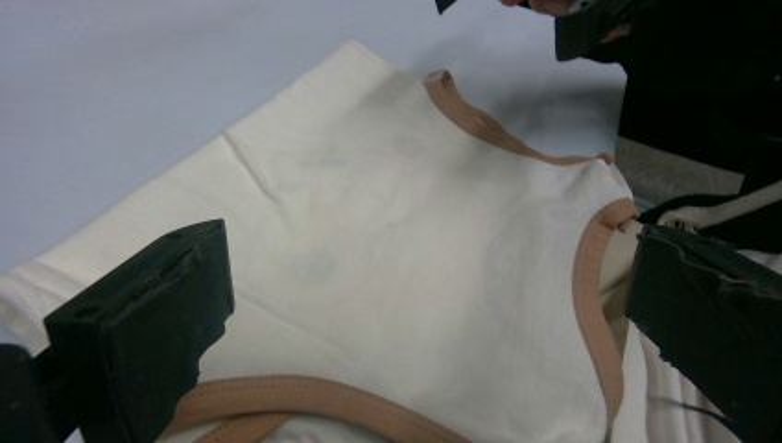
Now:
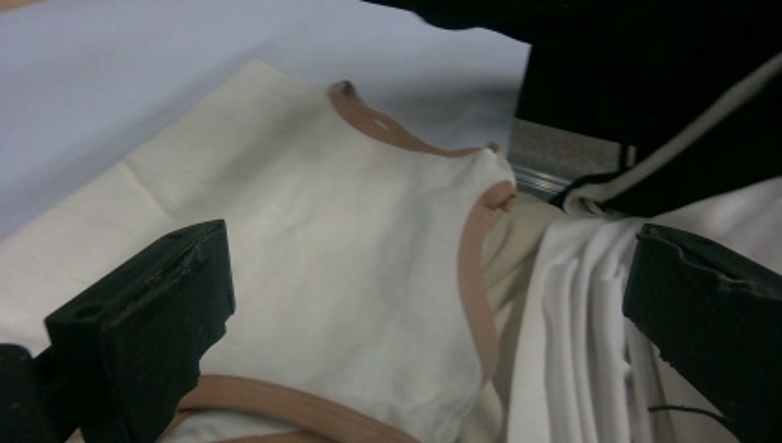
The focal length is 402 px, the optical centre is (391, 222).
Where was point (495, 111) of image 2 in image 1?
[600, 120]
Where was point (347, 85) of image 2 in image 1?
[445, 76]
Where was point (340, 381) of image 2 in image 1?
[449, 403]
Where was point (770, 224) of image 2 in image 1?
out of view
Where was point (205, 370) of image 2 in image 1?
[305, 371]
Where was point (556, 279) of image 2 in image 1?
hidden
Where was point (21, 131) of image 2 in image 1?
[128, 96]
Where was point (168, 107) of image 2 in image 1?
[264, 84]
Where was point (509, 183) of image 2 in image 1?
[630, 201]
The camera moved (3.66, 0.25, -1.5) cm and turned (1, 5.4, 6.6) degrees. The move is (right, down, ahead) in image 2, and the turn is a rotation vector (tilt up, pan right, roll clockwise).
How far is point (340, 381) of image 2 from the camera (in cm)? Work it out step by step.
In image 1: (449, 403)
Lens distortion: small
Without the rotation = (449, 403) rotated by (-1, -5.4, -6.6) degrees = (432, 404)
Parallax in x = 432 − 340 = 92 px
Pixels from centre = 432 − 391 = 41 px
Depth = (focal length × move right − pixels from centre × move ahead) / parallax = (402 × 3.66 − 41 × (-1.5)) / 92 = (1471.32 − (-61.5)) / 92 = 1532.82 / 92 = 16.7 cm
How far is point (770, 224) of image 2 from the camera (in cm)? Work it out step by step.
In image 1: out of view, so can't triangulate
Depth ≈ 20.0 cm
